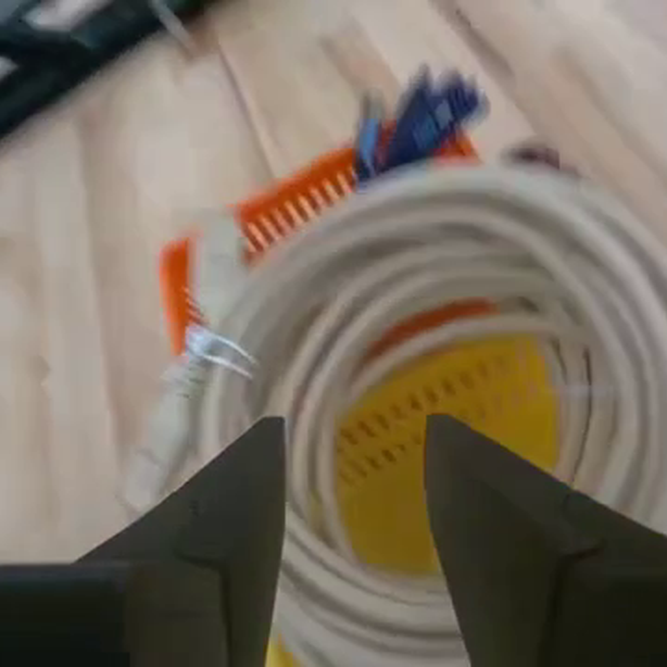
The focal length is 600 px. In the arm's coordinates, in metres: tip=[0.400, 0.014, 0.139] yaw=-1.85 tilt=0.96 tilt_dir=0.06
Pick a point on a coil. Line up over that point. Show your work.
Coil: pixel (493, 352)
Spot straight below the gripper: (500, 566)
Gap right in the image ≈ 0.017 m
Gap up in the image ≈ 0.061 m
Image right, in the arm's axes = (cos(yaw), sin(yaw)) = (cos(-1.85), sin(-1.85)) = (-0.276, -0.961)
Image up, in the arm's axes = (-sin(yaw), cos(yaw)) = (0.961, -0.276)
Move = gap right * image right + gap up * image up = 0.017 * (-0.276, -0.961) + 0.061 * (0.961, -0.276) = (0.054, -0.033) m
Goal = tip + move = (0.400, 0.014) + (0.054, -0.033) = (0.454, -0.019) m
Length of the move = sqrt(0.054^2 + (-0.033)^2) = 0.063 m
Lined up already (within 0.02 m)? 0.063 >= 0.02, so no
